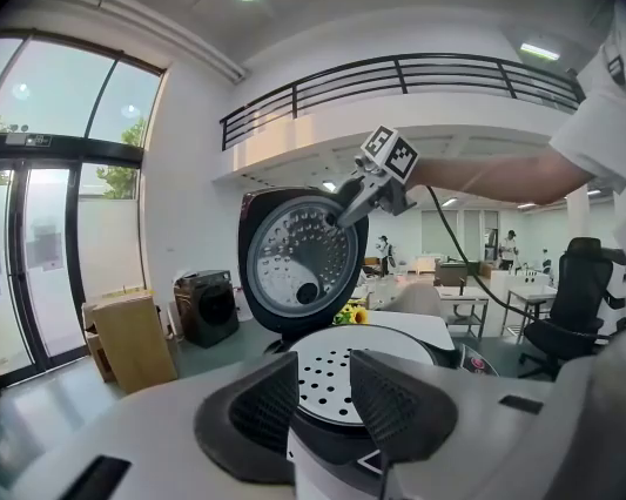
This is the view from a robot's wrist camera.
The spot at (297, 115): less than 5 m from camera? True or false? True.
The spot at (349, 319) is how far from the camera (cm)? I'd estimate 54.9 cm.
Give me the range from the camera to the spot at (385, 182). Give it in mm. I'd say 275 mm.
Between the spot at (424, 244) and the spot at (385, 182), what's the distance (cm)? Looks like 605.0 cm.
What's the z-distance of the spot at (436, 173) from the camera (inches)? It's 11.1 in away.
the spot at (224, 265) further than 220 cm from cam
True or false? True.
